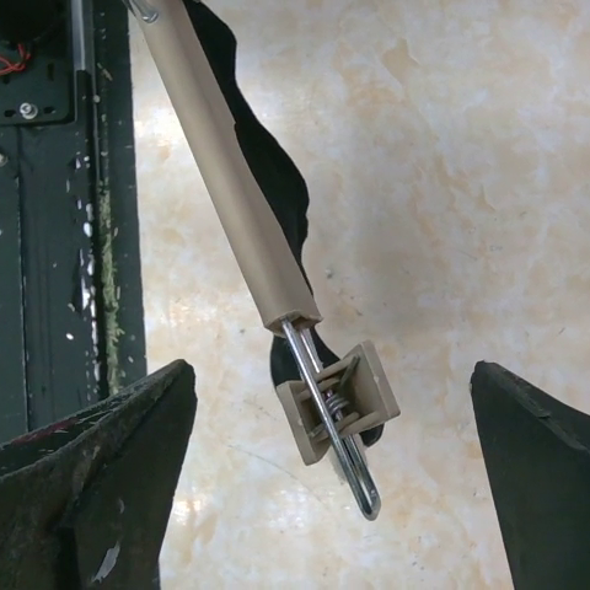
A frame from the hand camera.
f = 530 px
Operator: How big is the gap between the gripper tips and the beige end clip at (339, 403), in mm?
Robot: Roughly 13 millimetres.
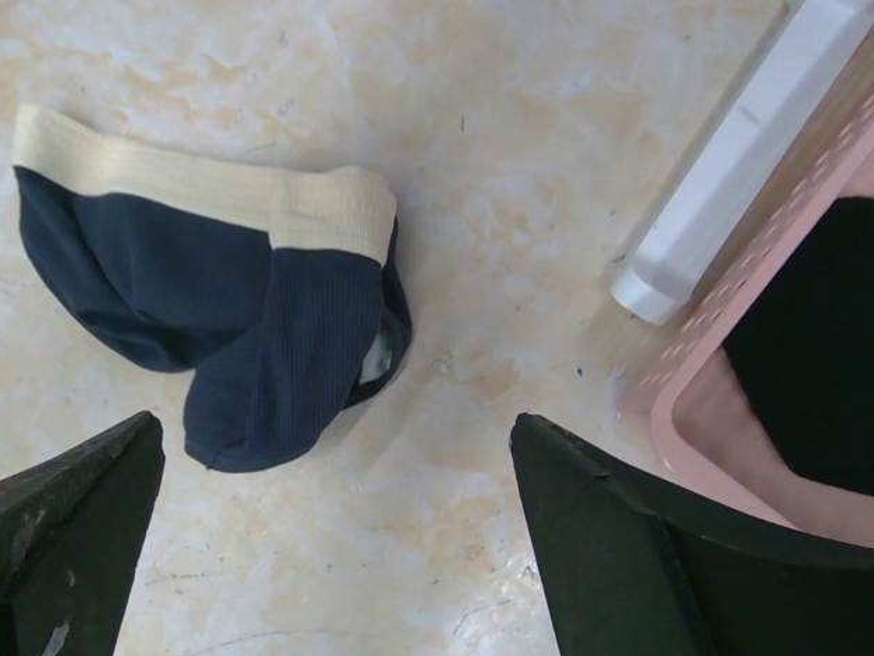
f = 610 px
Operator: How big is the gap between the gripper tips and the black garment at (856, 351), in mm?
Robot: Roughly 197 millimetres.
